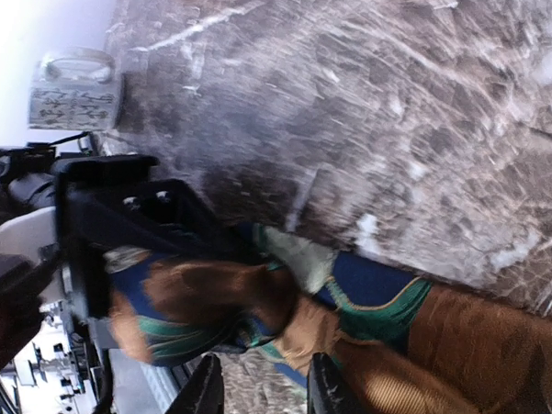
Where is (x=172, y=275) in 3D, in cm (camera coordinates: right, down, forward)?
(-3.6, 2.4, 10.4)

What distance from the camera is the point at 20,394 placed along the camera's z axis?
1.989 meters

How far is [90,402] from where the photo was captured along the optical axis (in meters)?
0.718

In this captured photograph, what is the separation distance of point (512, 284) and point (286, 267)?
85 mm

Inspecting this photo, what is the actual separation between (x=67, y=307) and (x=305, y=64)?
0.541ft

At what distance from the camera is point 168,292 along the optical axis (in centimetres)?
10.3

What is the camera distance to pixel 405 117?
9.0 cm

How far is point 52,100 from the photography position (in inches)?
11.18

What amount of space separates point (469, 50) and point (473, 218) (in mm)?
48

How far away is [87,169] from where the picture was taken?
0.434 feet

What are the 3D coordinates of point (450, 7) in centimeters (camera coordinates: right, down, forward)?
(5.5, -6.1, 7.4)

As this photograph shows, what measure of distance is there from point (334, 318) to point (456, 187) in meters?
0.060

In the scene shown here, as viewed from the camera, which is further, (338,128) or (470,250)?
(338,128)

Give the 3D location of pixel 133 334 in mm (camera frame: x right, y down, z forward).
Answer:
(-55, 50, 107)

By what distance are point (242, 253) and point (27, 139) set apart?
0.696 m

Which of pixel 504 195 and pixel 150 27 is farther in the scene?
pixel 150 27

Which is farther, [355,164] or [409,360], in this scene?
[355,164]

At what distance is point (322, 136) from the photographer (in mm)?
117

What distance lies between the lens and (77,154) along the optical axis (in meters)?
0.467

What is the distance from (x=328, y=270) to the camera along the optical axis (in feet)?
0.372

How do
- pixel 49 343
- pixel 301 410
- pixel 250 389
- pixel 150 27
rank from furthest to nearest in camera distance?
pixel 49 343
pixel 150 27
pixel 250 389
pixel 301 410

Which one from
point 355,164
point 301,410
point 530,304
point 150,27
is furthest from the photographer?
point 150,27

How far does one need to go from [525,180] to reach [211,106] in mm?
163
